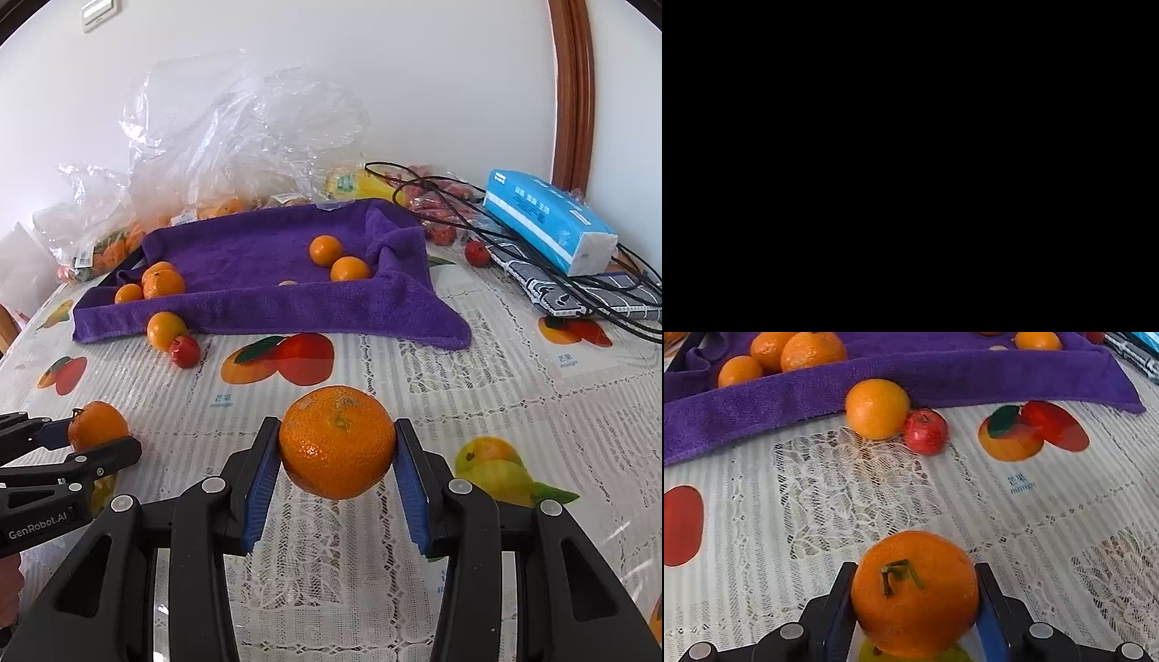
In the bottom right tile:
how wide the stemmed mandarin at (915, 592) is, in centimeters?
Roughly 3.9 cm.
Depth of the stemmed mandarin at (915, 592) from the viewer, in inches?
I'd say 3.4 in.
